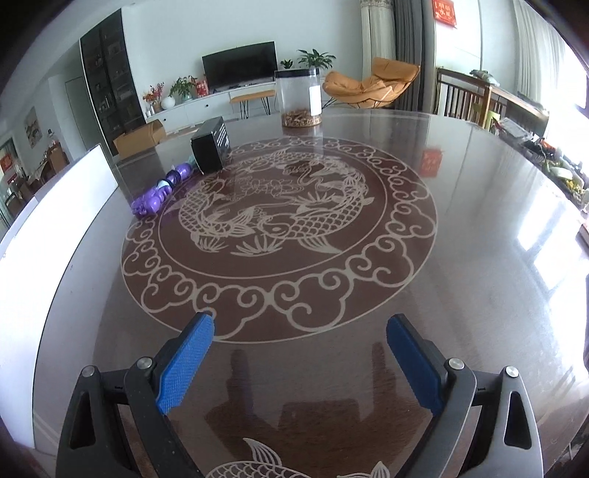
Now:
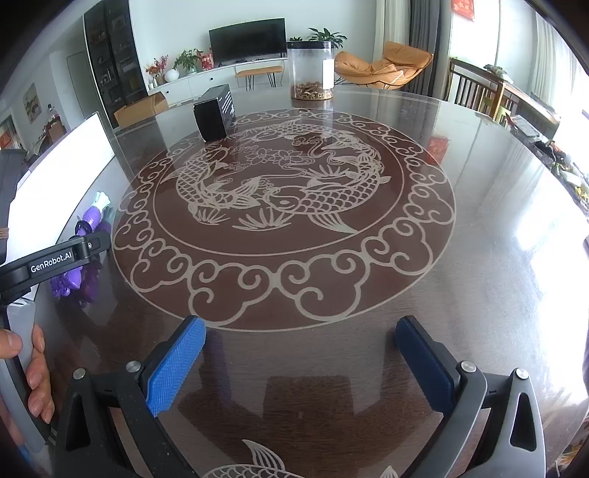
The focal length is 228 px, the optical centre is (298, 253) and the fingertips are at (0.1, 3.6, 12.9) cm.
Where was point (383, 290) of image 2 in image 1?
[366, 302]
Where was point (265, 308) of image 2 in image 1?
[261, 322]
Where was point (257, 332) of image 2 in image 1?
[254, 344]
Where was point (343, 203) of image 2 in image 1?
[329, 226]
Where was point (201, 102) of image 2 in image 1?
[197, 137]
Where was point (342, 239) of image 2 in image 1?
[328, 259]
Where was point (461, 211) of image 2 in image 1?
[442, 223]
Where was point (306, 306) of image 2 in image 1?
[297, 320]
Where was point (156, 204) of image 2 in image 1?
[161, 234]
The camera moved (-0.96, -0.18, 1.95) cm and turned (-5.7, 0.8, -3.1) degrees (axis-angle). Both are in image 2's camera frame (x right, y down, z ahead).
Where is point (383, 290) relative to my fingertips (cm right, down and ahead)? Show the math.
Match in image 1: (366, 302)
Lens distortion: too large to triangulate
Estimated depth: about 13.0 cm
Right of the camera: about 5.2 cm
Down from the camera: about 2.2 cm
From the fingertips = (right, down, depth) - fingertips = (5.2, 2.2, 13.0) - (0.1, 3.6, 12.9) = (5.1, -1.4, 0.1) cm
Between the fingers? no
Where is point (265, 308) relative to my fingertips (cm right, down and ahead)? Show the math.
Match in image 1: (261, 322)
Lens distortion: too large to triangulate
Estimated depth: about 12.7 cm
Right of the camera = (x - centre x) * depth / focal length = (265 - 298) * 12.7 / 228 = -1.8 cm
Down from the camera = (y - centre y) * depth / focal length = (308 - 253) * 12.7 / 228 = 3.1 cm
From the fingertips = (right, down, depth) - fingertips = (-1.8, 3.1, 12.7) - (0.1, 3.6, 12.9) = (-1.9, -0.5, -0.2) cm
Between the fingers? maybe
